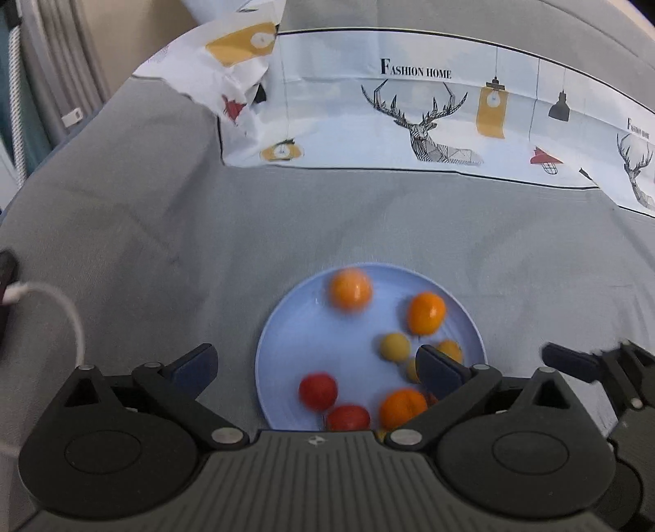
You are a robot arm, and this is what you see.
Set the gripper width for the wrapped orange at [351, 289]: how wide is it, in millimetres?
about 41 millimetres
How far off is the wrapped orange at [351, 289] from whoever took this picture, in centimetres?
about 27 centimetres
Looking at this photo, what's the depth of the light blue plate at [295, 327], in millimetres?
about 264 millimetres
